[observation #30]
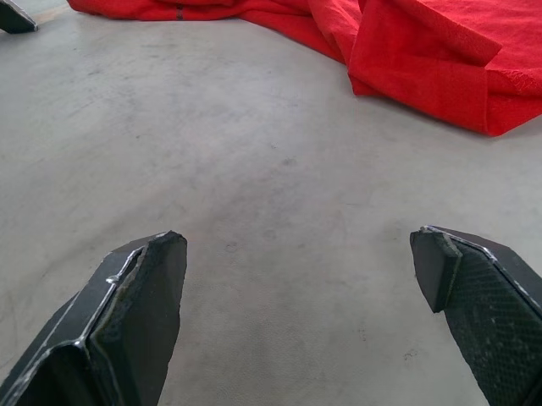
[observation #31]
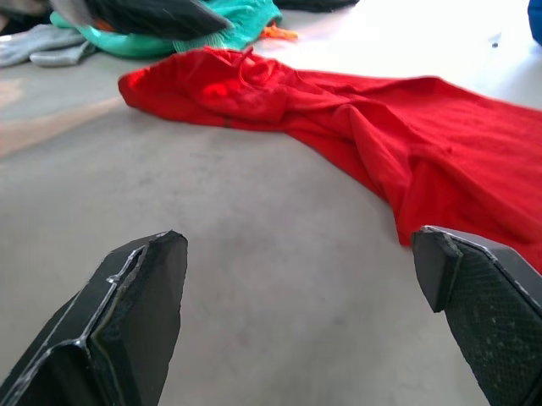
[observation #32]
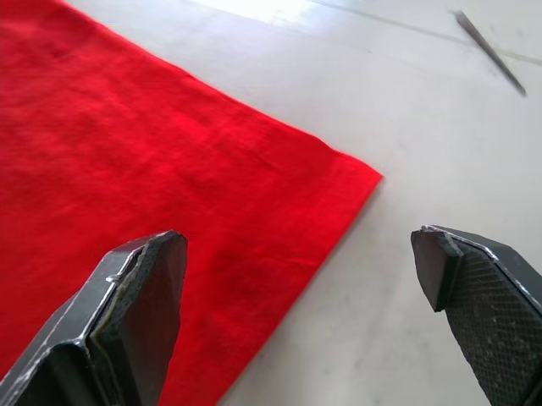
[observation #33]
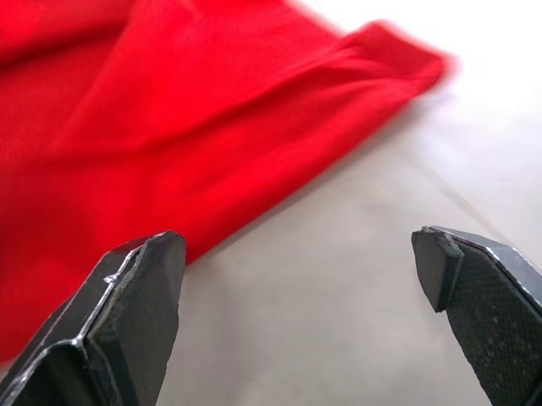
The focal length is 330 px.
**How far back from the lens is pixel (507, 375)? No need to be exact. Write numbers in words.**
Six centimetres

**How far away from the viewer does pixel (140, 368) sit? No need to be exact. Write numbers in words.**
Six centimetres

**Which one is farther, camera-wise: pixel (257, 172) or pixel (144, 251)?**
Pixel (257, 172)

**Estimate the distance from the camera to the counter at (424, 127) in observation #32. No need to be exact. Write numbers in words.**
Seventeen centimetres

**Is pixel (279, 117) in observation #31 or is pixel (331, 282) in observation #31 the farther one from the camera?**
Pixel (279, 117) in observation #31

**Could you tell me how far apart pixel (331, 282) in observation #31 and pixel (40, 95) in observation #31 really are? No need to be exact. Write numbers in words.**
Thirty-nine centimetres

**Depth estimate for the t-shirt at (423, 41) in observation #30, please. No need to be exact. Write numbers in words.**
Eighteen centimetres

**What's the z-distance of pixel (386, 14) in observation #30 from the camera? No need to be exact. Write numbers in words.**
Eighteen centimetres

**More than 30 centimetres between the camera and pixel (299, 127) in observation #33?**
No

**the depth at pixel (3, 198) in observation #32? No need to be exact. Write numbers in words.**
Fifteen centimetres

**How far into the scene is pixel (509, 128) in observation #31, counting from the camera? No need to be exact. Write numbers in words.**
Twenty-eight centimetres

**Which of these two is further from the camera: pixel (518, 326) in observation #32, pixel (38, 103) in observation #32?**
Pixel (38, 103) in observation #32

